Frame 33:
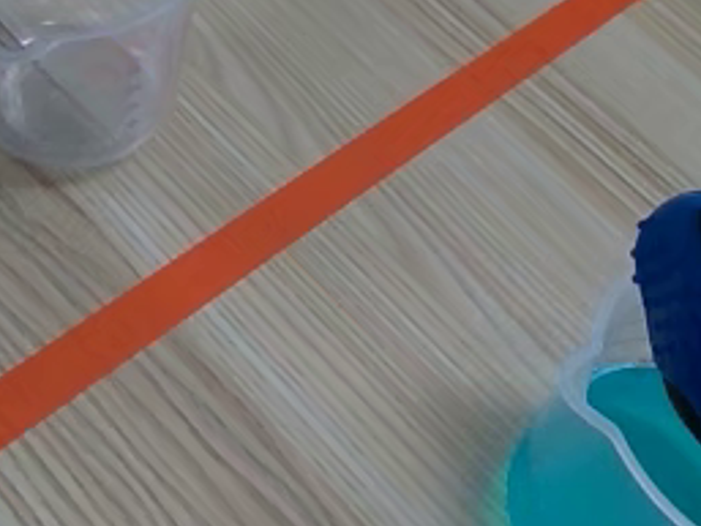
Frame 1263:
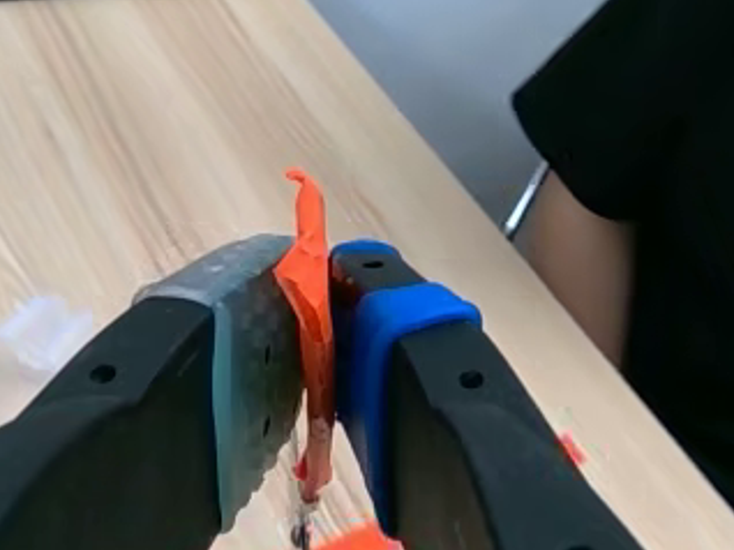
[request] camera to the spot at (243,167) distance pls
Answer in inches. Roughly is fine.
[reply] roughly 25in
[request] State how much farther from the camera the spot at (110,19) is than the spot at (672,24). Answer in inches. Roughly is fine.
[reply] roughly 5in
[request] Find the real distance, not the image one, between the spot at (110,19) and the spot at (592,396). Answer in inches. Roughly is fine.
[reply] roughly 18in
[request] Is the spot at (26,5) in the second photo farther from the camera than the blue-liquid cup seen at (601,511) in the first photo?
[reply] yes
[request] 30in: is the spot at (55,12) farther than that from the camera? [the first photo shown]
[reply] no
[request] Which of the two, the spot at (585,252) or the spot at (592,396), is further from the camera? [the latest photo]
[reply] the spot at (585,252)
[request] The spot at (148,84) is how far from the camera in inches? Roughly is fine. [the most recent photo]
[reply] roughly 26in
